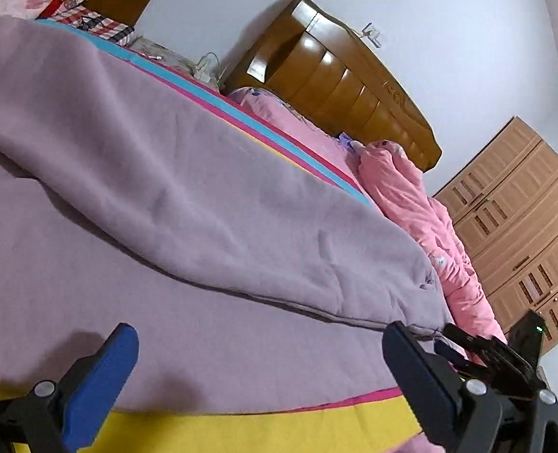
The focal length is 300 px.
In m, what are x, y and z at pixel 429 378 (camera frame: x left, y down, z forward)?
(-0.047, 0.045, 0.073)

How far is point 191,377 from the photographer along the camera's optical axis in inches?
5.00

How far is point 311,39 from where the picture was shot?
4.262 ft

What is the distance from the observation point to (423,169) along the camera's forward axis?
6.912 feet

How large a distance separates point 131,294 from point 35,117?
0.512ft

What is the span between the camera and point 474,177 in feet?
7.267

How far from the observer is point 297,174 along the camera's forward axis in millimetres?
311

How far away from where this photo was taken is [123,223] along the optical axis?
160 mm

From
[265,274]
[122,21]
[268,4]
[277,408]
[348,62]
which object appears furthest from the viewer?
[348,62]

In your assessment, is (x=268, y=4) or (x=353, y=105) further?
(x=353, y=105)

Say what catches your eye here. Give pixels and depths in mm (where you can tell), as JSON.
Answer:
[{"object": "wooden headboard", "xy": [349, 76], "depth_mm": 1488}, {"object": "bunched pink quilt", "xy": [422, 215], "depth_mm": 1118}, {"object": "striped blanket", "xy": [215, 451], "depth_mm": 106}, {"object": "wardrobe", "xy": [537, 235]}]

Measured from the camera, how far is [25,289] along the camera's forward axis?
0.094m

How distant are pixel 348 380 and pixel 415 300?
20.0 centimetres

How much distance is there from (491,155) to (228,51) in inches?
91.14

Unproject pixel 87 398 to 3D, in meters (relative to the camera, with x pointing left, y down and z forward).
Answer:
(0.052, 0.047, 0.059)

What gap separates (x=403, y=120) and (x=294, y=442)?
6.666 ft

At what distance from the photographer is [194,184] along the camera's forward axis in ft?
0.775
